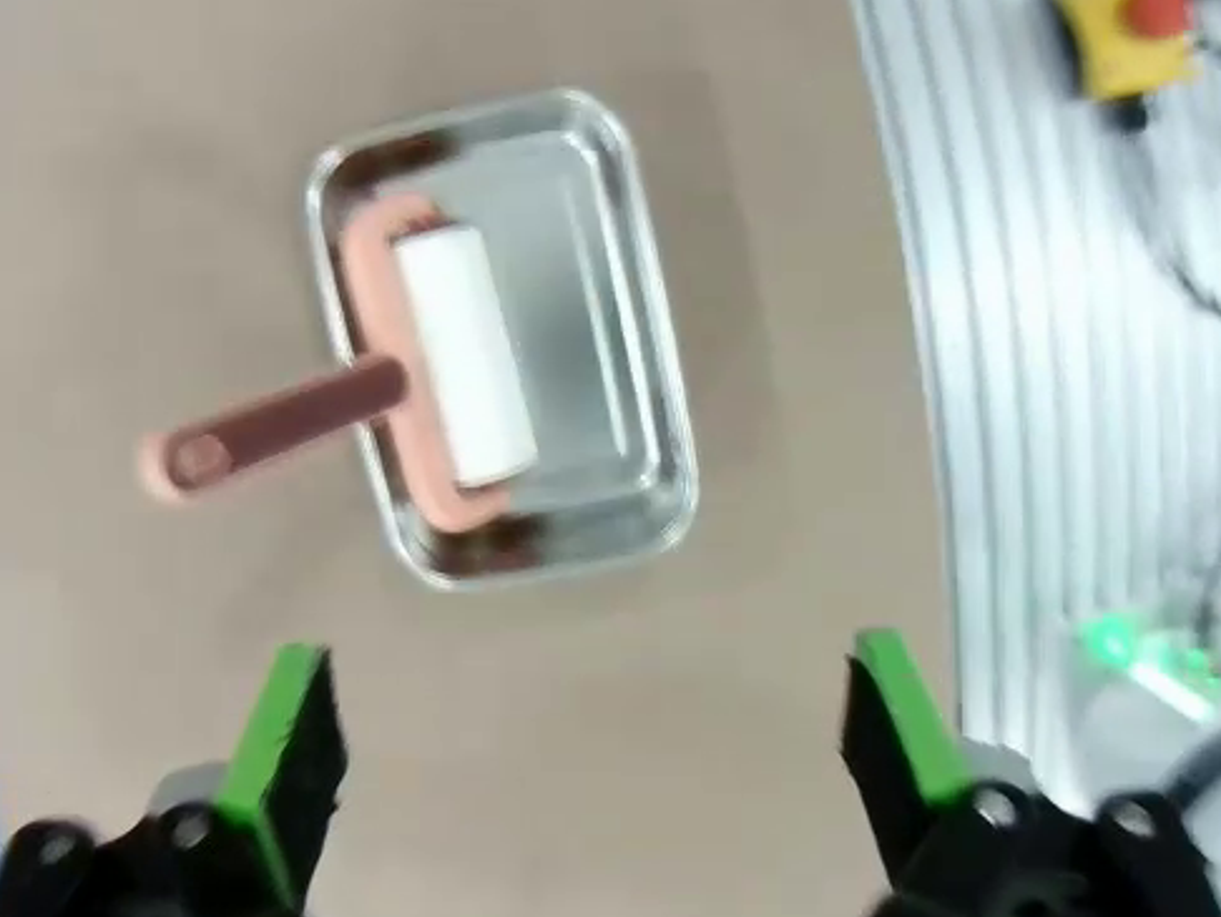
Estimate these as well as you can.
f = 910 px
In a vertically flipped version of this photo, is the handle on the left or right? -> Left
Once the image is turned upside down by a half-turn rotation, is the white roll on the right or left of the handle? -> Left
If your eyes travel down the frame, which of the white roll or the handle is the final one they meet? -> The handle
